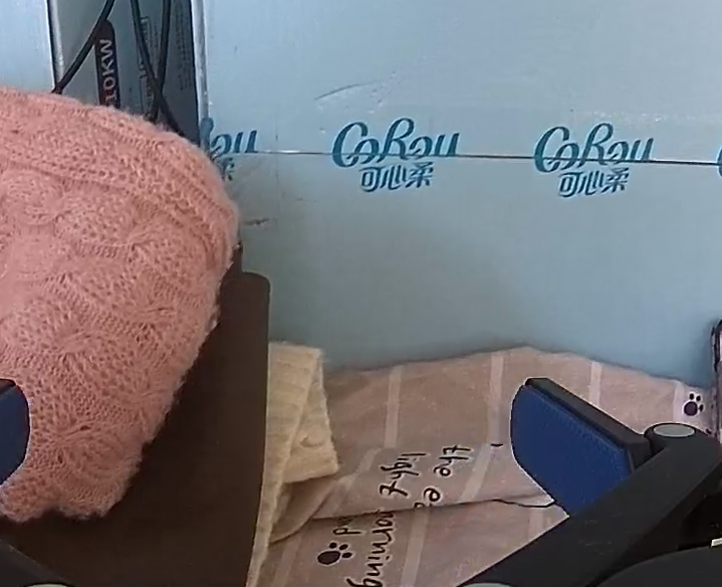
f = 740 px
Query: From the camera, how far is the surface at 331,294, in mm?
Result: I'd estimate 341 mm.
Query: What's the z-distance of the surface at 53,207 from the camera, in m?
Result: The surface at 53,207 sits about 0.23 m away.
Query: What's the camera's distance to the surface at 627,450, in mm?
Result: I'd say 99 mm.
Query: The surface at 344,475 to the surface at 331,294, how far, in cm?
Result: Just about 9 cm.
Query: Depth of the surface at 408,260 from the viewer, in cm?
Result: Around 33 cm.
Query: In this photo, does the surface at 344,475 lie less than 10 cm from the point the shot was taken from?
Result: No.
